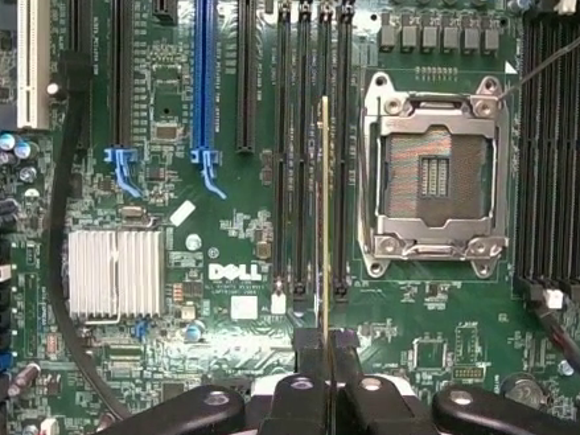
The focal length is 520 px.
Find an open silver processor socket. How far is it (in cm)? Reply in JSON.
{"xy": [435, 173], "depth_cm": 26.5}
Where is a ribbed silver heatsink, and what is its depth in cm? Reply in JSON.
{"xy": [116, 273], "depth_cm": 25.7}
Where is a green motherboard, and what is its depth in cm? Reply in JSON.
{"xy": [186, 76], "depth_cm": 26.0}
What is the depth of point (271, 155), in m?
0.26
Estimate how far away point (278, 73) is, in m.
0.26
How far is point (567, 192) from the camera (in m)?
0.27
